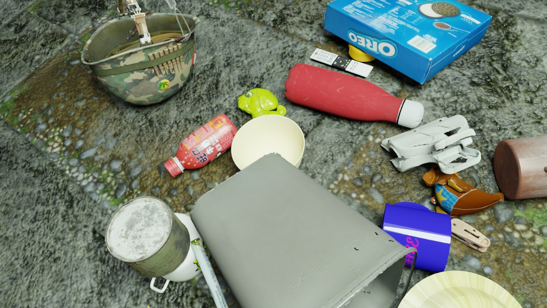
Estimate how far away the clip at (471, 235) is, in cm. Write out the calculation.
Edges: (451, 222), (490, 245)
Actual size across the line of sight ≈ 6.4 cm
Size in the image = √((490 - 451)² + (245 - 222)²) = 45 px
Focal length ≈ 390 px
Depth = focal length × actual size / size in the image = 390 × 6.4 / 45 = 55.5 cm
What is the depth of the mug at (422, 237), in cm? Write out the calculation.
Edges: (417, 203), (417, 268)
Actual size across the line of sight ≈ 9.2 cm
Size in the image = 268 - 203 = 65 px
Depth = focal length × actual size / size in the image = 390 × 9.2 / 65 = 55.2 cm
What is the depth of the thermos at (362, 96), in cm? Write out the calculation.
Edges: (287, 79), (423, 117)
Actual size across the line of sight ≈ 24.7 cm
Size in the image = √((423 - 287)² + (117 - 79)²) = 141 px
Depth = focal length × actual size / size in the image = 390 × 24.7 / 141 = 68.3 cm
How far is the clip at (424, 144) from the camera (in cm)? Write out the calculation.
Edges: (391, 163), (474, 131)
Actual size across the line of sight ≈ 13.7 cm
Size in the image = √((474 - 391)² + (163 - 131)²) = 89 px
Depth = focal length × actual size / size in the image = 390 × 13.7 / 89 = 60.0 cm
